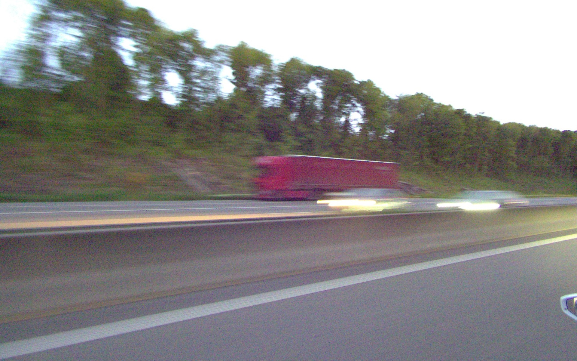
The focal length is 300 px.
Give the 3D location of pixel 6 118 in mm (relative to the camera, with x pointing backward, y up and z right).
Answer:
(-36498, 7628, -35084)

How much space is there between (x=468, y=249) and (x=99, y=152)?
144 feet

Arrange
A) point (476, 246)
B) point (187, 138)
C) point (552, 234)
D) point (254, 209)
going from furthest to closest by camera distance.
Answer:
1. point (187, 138)
2. point (254, 209)
3. point (552, 234)
4. point (476, 246)

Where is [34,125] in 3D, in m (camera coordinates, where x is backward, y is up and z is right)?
(-40.78, 7.59, -35.34)

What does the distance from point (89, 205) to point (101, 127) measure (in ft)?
92.9

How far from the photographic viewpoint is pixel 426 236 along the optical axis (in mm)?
6659

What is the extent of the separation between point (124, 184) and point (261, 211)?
2292cm

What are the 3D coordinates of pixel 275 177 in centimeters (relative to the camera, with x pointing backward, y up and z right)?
(-2588, 49, -136)

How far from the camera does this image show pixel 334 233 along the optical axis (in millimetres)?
5354

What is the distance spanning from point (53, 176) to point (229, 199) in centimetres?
2064

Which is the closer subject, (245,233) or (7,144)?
(245,233)

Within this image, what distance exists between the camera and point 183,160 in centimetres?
4322

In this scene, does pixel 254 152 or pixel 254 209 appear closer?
pixel 254 209

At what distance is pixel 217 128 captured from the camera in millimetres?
57519

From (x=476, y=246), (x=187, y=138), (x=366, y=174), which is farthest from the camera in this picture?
(x=187, y=138)

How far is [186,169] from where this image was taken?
1586 inches

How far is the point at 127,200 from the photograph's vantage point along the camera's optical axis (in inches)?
903

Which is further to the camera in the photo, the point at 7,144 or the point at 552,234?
the point at 7,144

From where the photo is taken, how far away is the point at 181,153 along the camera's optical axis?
45.5m

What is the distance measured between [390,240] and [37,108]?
51898 millimetres

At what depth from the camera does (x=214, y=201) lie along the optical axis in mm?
23830

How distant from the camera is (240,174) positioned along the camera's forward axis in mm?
44578

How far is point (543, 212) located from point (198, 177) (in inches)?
1415
